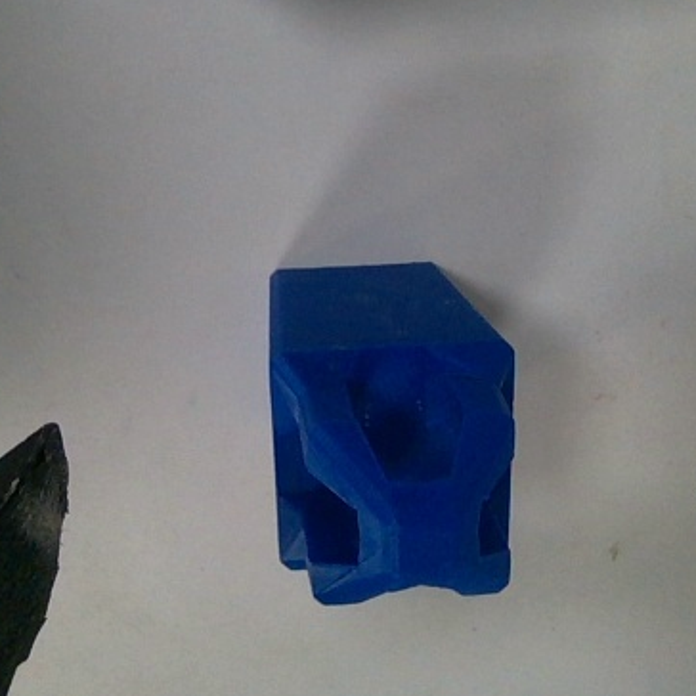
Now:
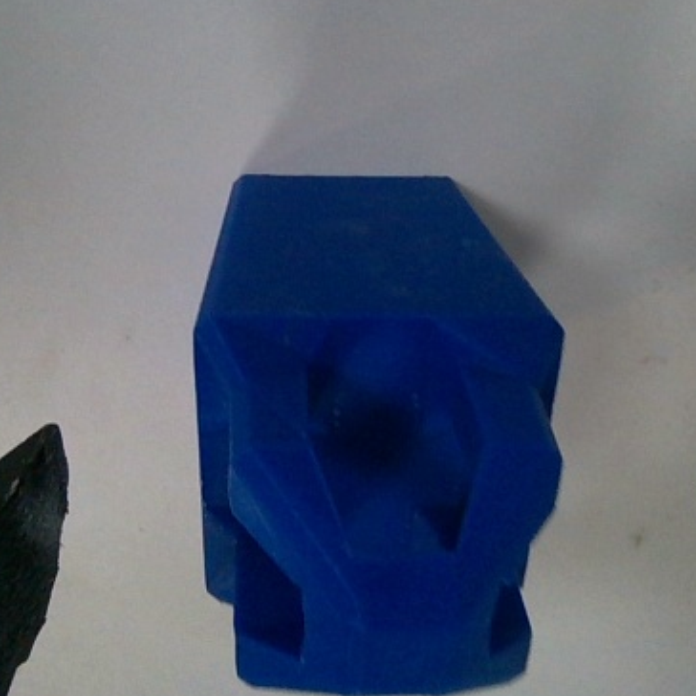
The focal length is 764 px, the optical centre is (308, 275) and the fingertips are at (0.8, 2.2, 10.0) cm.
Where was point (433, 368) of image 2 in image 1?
[425, 377]
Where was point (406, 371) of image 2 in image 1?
[412, 384]
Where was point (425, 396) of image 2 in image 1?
[425, 402]
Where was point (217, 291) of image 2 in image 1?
[279, 338]
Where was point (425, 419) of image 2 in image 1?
[427, 417]
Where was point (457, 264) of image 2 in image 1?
[441, 314]
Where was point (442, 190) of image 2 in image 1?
[427, 270]
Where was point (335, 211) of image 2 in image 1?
[350, 288]
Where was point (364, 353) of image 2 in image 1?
[383, 373]
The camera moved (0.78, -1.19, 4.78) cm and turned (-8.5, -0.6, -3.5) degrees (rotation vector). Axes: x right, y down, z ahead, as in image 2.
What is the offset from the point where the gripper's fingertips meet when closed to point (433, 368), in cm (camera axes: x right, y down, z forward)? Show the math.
Same point in image 1: (425, 377)
Lens distortion: small
With the camera's turn undone = (425, 377) rotated by (8.5, 0.6, 3.5) degrees = (429, 270)
Disparity in y = 270 - 368 = -98 px
Pixels from centre = 270 - 275 = -5 px
Depth = (focal length × move down - pixels from centre × move ahead) / disparity = (764 × (-1.19) - (-5) × 4.78) / (-98) = (-909.16 - (-23.9)) / (-98) = -885.26 / (-98) = 9.0 cm
Right of the camera = (x - centre x) × depth / focal length = (433 - 308) × 9.0 / 764 = 1.5 cm
Down from the camera = (y - centre y) × depth / focal length = (368 - 275) × 9.0 / 764 = 1.1 cm
Offset = (right, down, depth) - fingertips = (1.5, 1.1, 9.0) - (0.8, 2.2, 10.0) = (0.7, -1.1, -1.0) cm
Between the fingers? maybe
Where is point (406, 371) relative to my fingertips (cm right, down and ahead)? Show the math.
Same point in image 1: (412, 384)
Lens distortion: small
With the camera's turn undone = (412, 384) rotated by (8.5, 0.6, 3.5) degrees = (416, 276)
Disparity in y = 276 - 371 = -95 px
Pixels from centre = 276 - 275 = 1 px
Depth = (focal length × move down - pixels from centre × move ahead) / disparity = (764 × (-1.19) - 1 × 4.78) / (-95) = (-909.16 - 4.78) / (-95) = -913.94 / (-95) = 9.6 cm
Right of the camera = (x - centre x) × depth / focal length = (406 - 308) × 9.6 / 764 = 1.2 cm
Down from the camera = (y - centre y) × depth / focal length = (371 - 275) × 9.6 / 764 = 1.2 cm
Offset = (right, down, depth) - fingertips = (1.2, 1.2, 9.6) - (0.8, 2.2, 10.0) = (0.4, -1.0, -0.4) cm
Between the fingers? maybe
